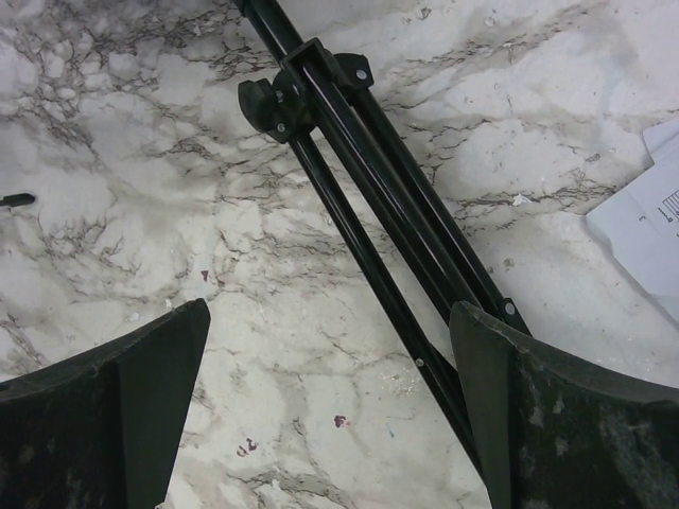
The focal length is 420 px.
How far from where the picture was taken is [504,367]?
9.8 cm

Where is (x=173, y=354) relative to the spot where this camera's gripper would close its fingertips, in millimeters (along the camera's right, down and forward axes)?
(-43, 9, -29)

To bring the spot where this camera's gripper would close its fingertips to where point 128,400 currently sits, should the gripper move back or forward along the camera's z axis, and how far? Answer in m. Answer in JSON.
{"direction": "back", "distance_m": 0.053}

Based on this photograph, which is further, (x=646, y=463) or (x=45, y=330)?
(x=45, y=330)

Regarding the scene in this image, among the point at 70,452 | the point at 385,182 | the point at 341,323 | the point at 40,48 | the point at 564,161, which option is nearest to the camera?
the point at 70,452

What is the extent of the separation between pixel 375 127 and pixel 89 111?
1.041ft

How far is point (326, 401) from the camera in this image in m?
0.292

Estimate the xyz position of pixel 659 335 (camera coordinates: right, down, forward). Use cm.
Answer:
(16.8, 4.1, 21.7)

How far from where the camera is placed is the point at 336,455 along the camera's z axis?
289 millimetres

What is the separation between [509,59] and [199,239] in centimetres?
25.2

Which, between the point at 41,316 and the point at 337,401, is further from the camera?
the point at 41,316

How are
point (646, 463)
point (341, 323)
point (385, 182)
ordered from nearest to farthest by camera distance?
point (646, 463) → point (385, 182) → point (341, 323)

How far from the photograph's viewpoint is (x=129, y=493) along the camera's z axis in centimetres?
9.6

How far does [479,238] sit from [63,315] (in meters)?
0.387

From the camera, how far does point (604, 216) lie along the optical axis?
21.8 cm

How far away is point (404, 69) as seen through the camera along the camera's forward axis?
26.8 cm

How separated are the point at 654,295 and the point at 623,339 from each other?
0.093ft

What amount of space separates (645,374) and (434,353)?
115mm

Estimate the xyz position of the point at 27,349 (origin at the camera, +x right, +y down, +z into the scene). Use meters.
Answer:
(-0.322, 0.094, 0.419)

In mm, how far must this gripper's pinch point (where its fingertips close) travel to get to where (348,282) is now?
136

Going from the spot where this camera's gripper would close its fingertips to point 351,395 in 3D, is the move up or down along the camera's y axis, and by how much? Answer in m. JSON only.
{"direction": "down", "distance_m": 0.075}

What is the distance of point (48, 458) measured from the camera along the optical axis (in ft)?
0.230

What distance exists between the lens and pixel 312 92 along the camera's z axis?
189 mm

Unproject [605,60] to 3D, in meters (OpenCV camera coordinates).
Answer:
(0.144, -0.108, 0.225)

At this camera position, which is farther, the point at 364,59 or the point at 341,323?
the point at 341,323

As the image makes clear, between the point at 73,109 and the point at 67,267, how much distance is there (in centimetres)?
15.0

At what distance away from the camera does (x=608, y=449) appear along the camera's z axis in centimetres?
6.0
